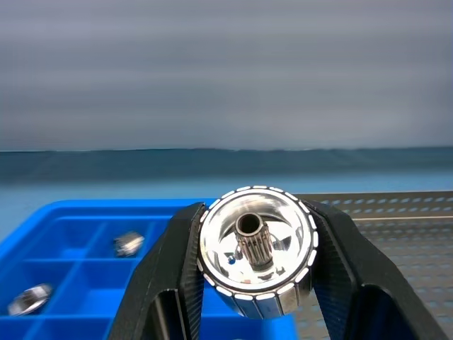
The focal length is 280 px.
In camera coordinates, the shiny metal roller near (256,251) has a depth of 77 millimeters.
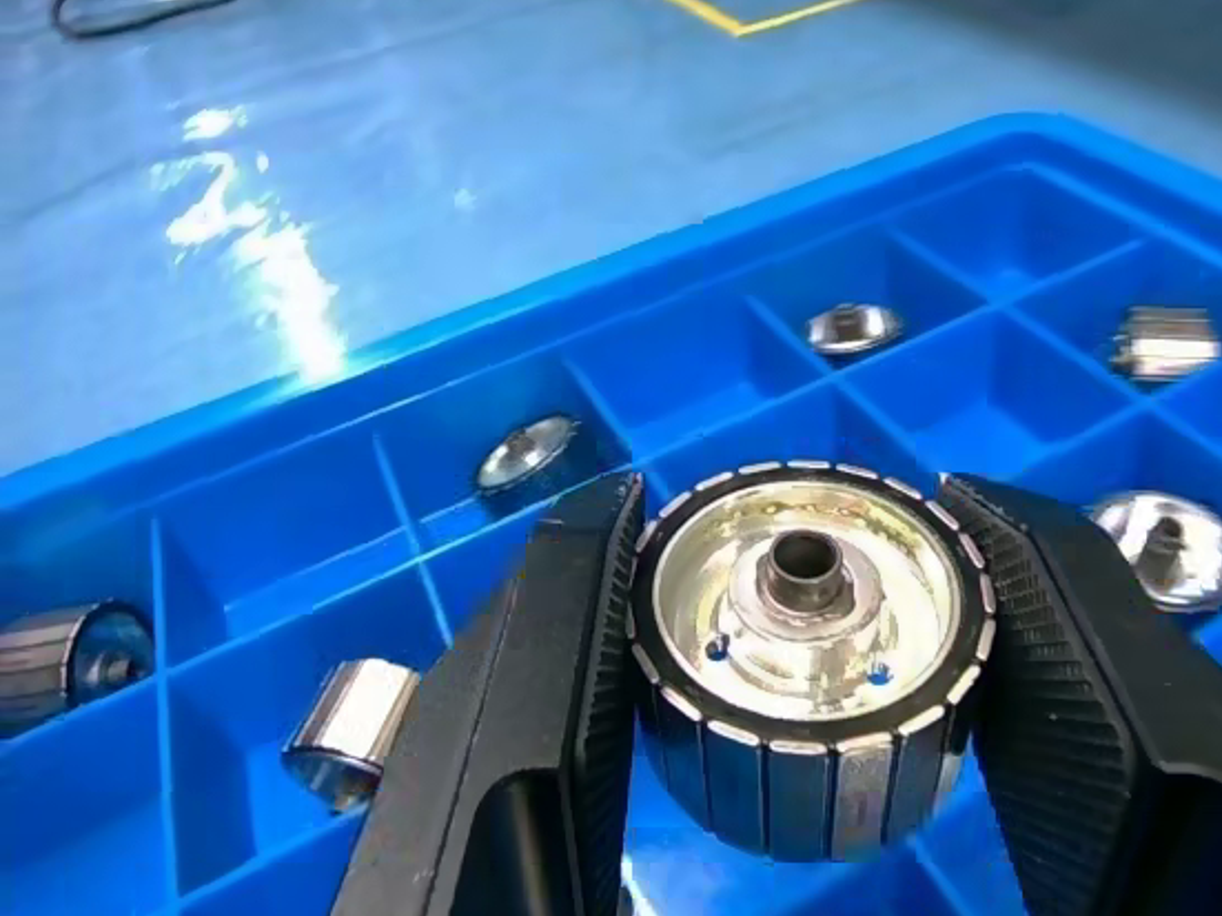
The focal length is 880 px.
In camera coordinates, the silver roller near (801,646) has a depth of 77 millimeters.
